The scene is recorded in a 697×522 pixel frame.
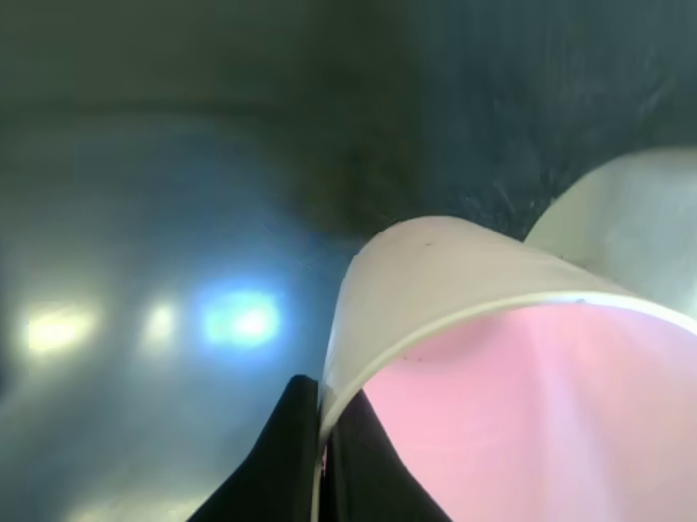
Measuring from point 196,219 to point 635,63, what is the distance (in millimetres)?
234

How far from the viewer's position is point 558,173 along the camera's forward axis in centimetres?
25.6

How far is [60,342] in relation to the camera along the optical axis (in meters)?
0.189

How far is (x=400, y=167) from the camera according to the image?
22.4 cm

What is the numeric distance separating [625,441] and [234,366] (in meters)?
0.158

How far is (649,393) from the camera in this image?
11.2 centimetres

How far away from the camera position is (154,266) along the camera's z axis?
19.5cm

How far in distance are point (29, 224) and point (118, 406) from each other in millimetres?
90

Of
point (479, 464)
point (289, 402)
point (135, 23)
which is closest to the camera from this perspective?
point (289, 402)

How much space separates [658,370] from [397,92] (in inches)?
5.94

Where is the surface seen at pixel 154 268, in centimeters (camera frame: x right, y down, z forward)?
(-8.3, 0.3, 19.5)

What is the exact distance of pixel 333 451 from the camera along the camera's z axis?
0.244 ft

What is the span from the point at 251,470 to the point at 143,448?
181 mm

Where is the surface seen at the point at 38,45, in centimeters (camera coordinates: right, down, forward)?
(-11.2, -7.8, 15.8)

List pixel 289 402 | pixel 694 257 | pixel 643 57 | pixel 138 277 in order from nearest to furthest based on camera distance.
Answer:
pixel 289 402, pixel 138 277, pixel 643 57, pixel 694 257

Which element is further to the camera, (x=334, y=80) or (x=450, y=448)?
(x=334, y=80)

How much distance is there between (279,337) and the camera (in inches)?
8.84

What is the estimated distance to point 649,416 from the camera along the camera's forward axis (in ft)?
0.368

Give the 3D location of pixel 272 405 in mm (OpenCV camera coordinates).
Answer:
(-39, 73, 234)

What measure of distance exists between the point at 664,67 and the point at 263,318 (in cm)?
24.5

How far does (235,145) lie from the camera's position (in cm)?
19.4

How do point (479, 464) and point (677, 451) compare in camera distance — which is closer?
point (677, 451)

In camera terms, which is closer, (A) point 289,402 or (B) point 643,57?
(A) point 289,402
